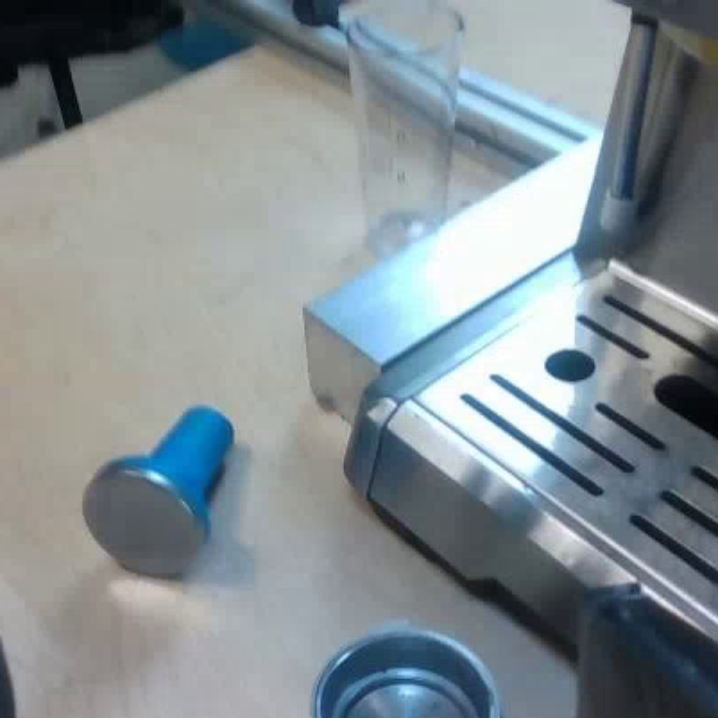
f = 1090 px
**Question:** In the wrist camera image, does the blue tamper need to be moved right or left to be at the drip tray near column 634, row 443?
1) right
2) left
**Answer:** 1) right

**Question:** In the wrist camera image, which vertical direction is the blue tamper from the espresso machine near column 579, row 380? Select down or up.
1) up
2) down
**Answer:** 2) down

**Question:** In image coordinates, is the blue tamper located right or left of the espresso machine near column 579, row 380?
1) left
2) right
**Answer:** 1) left

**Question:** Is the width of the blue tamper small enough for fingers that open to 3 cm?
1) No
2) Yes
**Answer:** 1) No

